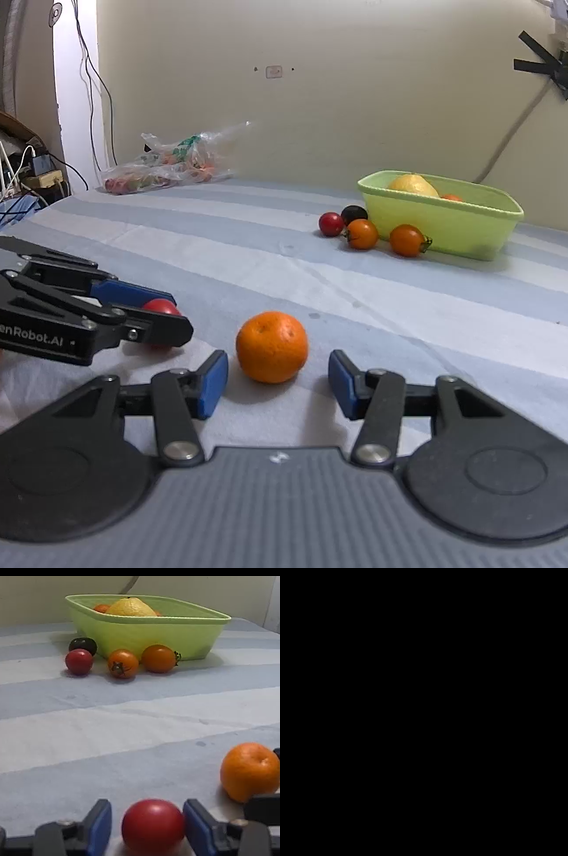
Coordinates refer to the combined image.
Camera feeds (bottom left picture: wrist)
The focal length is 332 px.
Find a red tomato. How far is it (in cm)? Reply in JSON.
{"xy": [152, 830], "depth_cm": 13.6}
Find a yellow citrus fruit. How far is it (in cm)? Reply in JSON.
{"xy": [132, 607], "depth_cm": 35.1}
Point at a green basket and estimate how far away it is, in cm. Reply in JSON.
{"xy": [157, 633], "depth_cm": 33.8}
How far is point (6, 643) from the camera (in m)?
0.392
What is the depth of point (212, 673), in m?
0.368
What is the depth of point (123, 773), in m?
0.205
